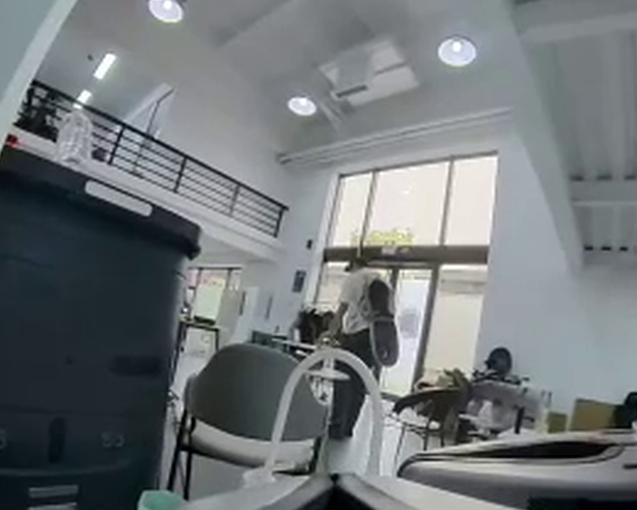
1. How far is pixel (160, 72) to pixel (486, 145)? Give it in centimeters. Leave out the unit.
520.2
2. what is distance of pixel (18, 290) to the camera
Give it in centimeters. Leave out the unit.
51.8
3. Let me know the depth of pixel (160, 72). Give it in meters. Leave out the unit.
5.415
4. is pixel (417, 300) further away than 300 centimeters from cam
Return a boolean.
True
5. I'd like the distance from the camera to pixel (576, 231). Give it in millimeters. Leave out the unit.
3316
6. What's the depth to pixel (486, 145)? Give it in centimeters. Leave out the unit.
532.8
